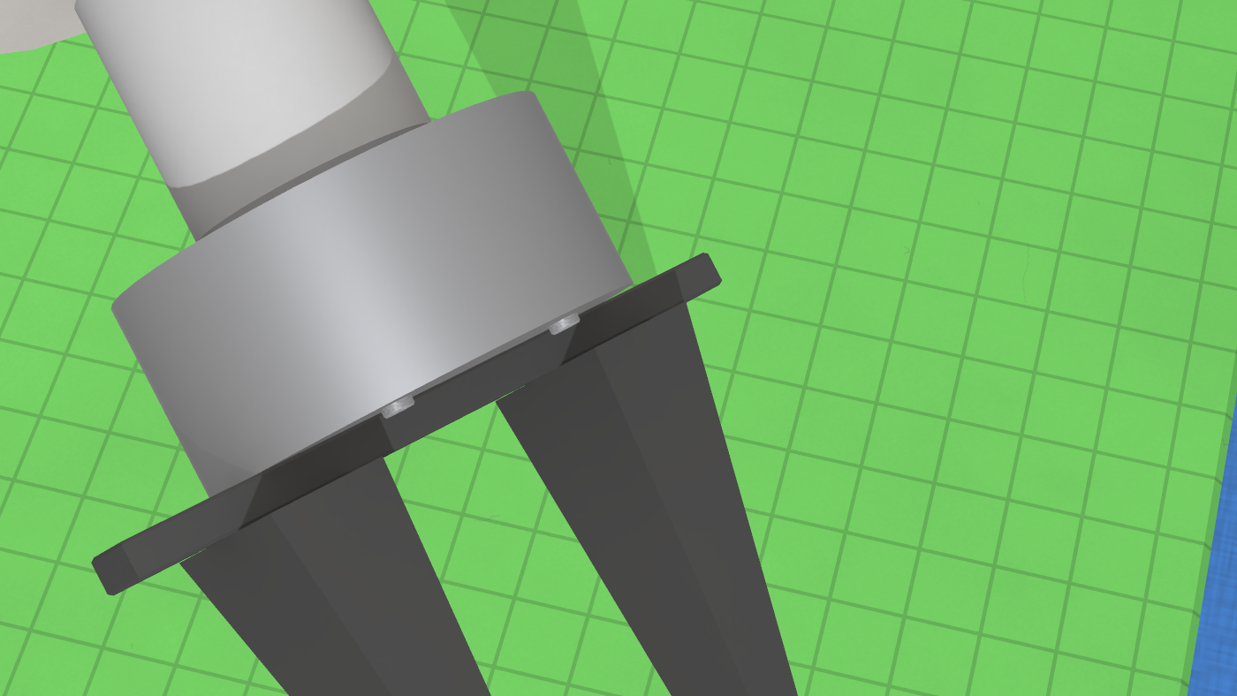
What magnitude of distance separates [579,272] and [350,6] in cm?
5.4

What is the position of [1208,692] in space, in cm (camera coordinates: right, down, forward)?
(29.3, 17.1, 131.0)

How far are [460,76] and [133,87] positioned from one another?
10.84 inches

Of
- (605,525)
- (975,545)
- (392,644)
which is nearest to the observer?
(392,644)

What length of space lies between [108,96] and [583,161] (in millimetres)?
121

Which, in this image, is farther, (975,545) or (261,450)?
(975,545)

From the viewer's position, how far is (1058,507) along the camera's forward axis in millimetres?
602

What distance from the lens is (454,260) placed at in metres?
0.369

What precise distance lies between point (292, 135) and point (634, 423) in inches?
2.74

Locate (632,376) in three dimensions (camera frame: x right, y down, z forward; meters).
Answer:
(0.002, 0.004, 0.407)

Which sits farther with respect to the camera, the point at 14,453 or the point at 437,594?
the point at 14,453

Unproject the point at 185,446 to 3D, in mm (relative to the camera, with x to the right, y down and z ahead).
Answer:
(-64, 15, 391)

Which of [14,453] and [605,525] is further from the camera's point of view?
[14,453]

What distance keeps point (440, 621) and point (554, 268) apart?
0.174ft

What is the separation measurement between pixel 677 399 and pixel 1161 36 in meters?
0.298

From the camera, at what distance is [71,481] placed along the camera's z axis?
1.994ft

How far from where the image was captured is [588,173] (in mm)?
648

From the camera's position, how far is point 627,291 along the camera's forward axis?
1.390 ft

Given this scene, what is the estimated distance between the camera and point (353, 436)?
0.386 m

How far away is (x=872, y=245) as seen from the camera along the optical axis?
25.07 inches

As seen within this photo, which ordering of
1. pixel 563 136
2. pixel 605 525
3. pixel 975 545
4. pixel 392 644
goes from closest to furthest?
pixel 392 644, pixel 605 525, pixel 975 545, pixel 563 136

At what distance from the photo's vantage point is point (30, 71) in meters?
0.664

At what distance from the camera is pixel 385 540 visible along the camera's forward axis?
1.227ft
